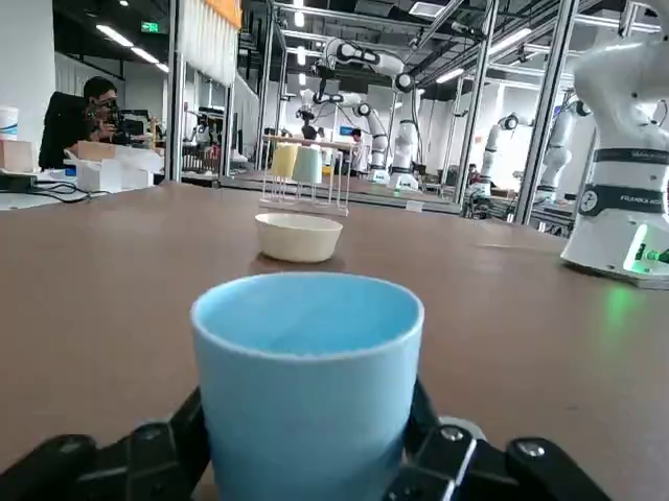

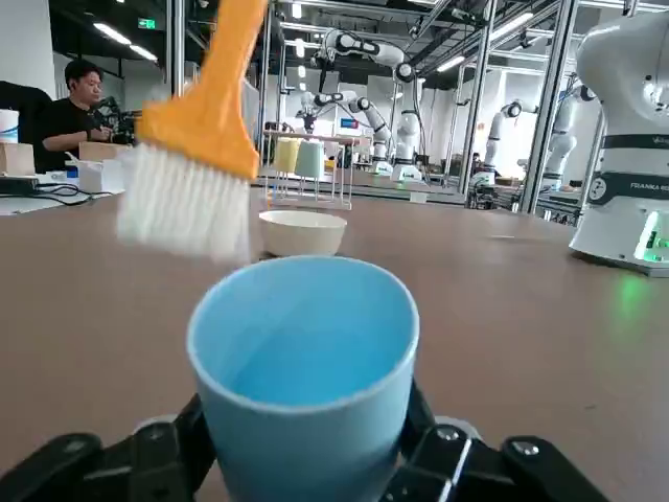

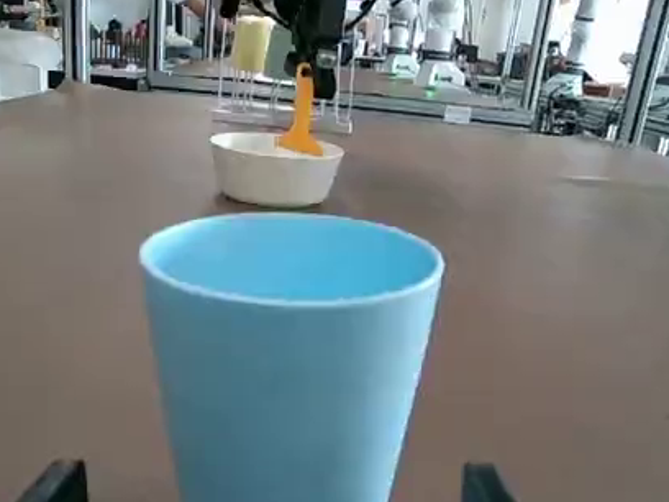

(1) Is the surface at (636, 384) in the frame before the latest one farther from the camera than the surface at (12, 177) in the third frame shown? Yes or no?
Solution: no
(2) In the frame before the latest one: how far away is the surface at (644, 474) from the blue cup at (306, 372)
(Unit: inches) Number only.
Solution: 6.8
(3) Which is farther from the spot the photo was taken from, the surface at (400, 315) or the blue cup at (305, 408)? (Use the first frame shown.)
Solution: surface at (400, 315)
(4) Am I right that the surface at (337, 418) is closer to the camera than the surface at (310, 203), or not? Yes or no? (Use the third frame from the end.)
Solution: yes
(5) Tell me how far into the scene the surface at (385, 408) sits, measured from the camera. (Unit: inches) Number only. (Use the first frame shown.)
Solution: 4.2
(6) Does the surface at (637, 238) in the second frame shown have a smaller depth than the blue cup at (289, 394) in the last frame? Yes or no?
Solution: no
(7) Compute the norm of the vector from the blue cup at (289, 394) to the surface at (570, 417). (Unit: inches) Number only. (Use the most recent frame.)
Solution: 6.9
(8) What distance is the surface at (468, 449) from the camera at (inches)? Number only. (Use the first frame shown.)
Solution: 3.8
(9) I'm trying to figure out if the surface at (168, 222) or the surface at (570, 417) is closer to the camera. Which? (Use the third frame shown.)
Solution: surface at (570, 417)
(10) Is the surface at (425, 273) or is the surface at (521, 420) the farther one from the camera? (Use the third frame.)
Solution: surface at (521, 420)
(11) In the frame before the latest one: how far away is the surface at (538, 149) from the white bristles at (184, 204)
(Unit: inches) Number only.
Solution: 56.2
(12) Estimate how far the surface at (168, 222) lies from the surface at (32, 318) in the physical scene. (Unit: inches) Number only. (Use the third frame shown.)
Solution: 7.1
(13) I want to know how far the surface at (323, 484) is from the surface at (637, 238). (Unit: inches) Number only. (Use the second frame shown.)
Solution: 28.7
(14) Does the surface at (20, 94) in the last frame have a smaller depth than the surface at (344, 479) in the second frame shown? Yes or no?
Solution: no
